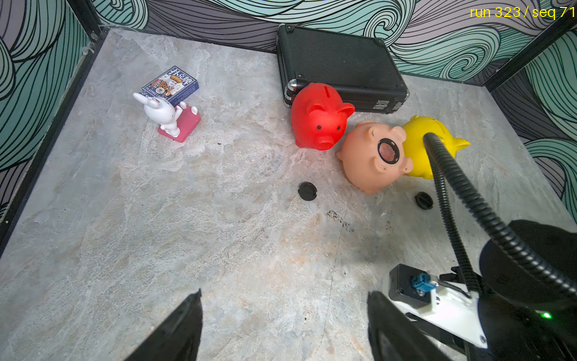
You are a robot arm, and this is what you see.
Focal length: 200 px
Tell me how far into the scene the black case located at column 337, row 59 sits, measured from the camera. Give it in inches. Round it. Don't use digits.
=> eighteen inches
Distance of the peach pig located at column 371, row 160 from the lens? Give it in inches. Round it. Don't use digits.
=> thirteen inches
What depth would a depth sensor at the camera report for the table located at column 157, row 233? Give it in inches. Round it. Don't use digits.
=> twelve inches
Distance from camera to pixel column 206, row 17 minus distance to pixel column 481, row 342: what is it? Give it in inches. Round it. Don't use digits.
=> twelve inches
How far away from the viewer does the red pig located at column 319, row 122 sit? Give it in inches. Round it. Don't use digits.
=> fourteen inches
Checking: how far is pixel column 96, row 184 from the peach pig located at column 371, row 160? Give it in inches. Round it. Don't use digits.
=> eighteen inches
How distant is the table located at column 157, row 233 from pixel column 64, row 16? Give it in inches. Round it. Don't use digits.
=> nineteen inches
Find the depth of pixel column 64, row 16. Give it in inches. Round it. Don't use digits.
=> sixteen inches
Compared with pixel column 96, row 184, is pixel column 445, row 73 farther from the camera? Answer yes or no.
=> yes
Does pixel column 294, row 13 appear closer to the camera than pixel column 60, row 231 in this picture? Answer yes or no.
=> no
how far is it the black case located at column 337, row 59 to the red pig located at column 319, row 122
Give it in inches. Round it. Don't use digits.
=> eight inches
